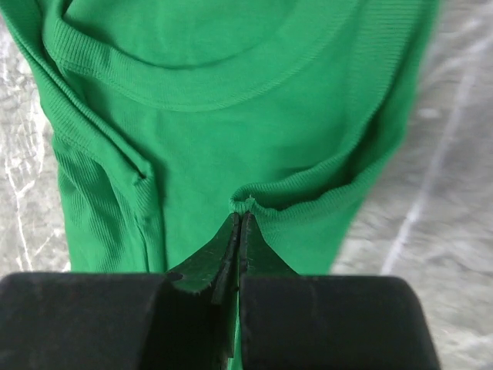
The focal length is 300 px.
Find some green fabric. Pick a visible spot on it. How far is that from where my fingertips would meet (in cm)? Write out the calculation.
Where the fingertips would meet: pixel (241, 221), depth ≈ 14.9 cm
Green fabric: pixel (197, 111), depth ≈ 17.5 cm
Forward = object depth - fingertip depth = 17.5 - 14.9 = 2.6 cm
Right of the fingertips ≈ -2.7 cm
Down from the fingertips ≈ -6.0 cm
Total distance = √(forward² + right² + down²) = √(2.6² + (-2.7)² + (-6.0)²) = 7.1 cm
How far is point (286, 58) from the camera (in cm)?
15.3
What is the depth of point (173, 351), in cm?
4.1
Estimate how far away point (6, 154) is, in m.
0.241
